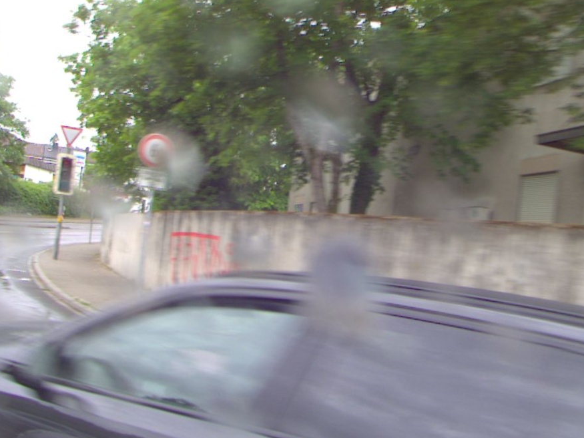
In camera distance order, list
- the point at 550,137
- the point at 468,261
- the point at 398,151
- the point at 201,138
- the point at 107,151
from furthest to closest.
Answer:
the point at 107,151, the point at 398,151, the point at 201,138, the point at 550,137, the point at 468,261

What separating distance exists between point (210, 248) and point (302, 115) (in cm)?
533

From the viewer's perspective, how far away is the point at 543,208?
51.3 feet

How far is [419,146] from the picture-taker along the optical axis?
21477mm

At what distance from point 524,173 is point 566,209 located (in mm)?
1815

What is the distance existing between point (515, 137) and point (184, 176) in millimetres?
9495

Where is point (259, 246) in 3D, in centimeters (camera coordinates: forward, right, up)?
(1141, -58, -47)

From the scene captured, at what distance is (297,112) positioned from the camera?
13.9m

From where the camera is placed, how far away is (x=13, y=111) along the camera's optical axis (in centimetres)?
5762

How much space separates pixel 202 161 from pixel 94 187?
1014 centimetres

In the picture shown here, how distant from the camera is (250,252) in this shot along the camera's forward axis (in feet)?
38.2

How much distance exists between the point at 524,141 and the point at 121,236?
38.1ft

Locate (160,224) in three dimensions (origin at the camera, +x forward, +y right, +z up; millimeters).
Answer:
(15411, -3089, -135)

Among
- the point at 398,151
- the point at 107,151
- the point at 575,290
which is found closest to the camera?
the point at 575,290

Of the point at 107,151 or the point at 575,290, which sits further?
the point at 107,151

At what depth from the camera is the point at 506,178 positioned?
55.6 feet

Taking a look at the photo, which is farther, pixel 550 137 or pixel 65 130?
pixel 65 130

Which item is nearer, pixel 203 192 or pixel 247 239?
pixel 247 239

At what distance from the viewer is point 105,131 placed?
25213 mm

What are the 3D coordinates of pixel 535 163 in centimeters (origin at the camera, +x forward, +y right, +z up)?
(1593, 580, 127)

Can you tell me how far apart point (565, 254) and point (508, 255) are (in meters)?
0.68

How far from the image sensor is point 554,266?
25.8 feet

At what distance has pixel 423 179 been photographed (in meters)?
20.9
